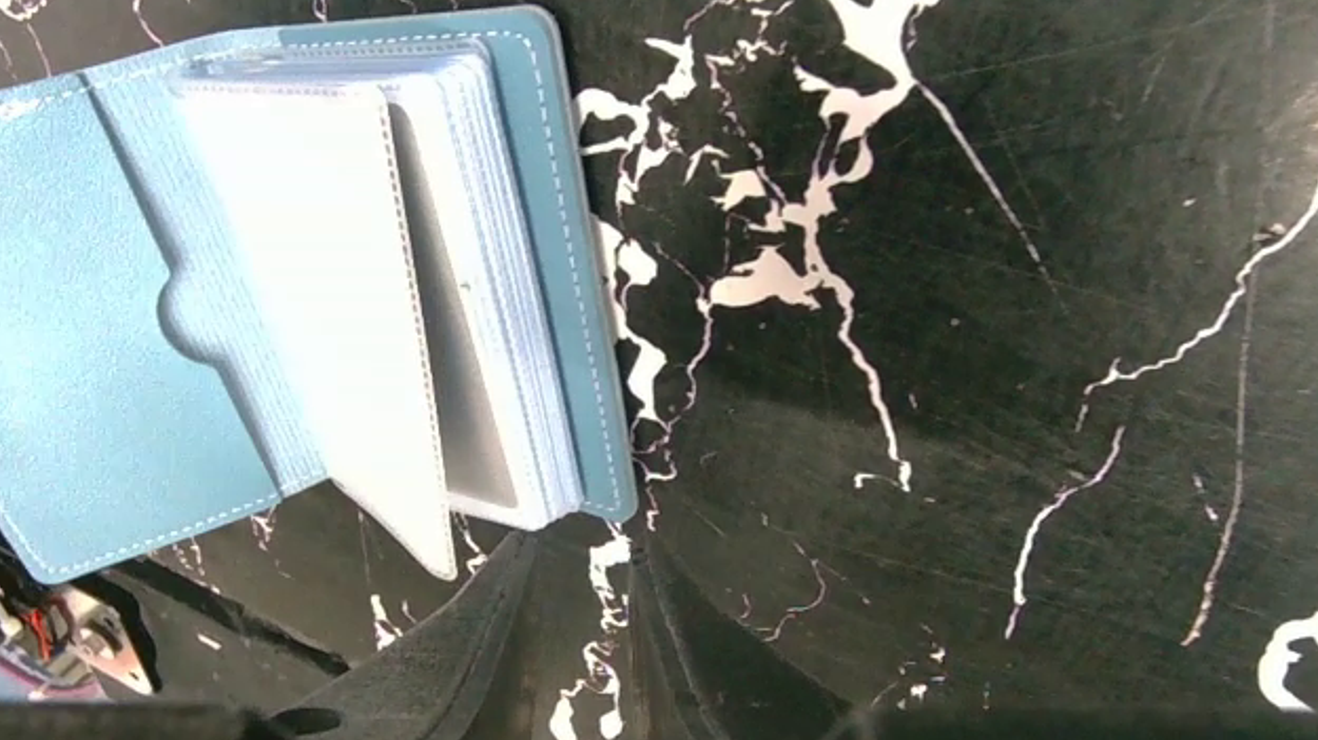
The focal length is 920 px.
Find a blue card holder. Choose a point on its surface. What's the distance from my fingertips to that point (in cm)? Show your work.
Where the fingertips would meet: at (580, 546), depth ≈ 14.9 cm
Blue card holder: at (133, 245), depth ≈ 18.5 cm
Ahead = object depth − fingertip depth = 18.5 − 14.9 = 3.6 cm
Right of the fingertips ≈ -9.1 cm
Down from the fingertips ≈ -5.6 cm
Straight-line distance = √(ahead² + right² + down²) = √(3.6² + (-9.1)² + (-5.6)²) = 11.3 cm
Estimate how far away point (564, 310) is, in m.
0.169
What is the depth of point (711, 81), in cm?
13.9
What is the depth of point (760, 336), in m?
0.163
